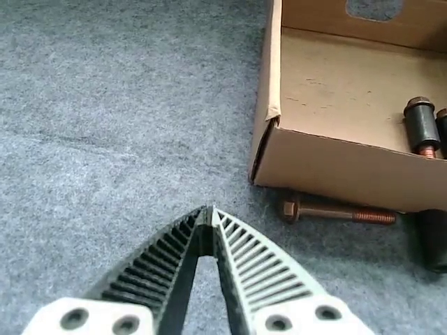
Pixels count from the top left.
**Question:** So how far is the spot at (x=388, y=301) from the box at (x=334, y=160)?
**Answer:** 8.2cm

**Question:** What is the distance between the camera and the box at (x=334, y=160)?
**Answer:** 15.5cm

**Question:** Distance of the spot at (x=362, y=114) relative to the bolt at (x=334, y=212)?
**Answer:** 8.9cm

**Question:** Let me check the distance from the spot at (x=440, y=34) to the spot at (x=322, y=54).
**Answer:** 9.8cm

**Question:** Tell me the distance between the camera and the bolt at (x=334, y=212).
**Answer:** 17.5cm

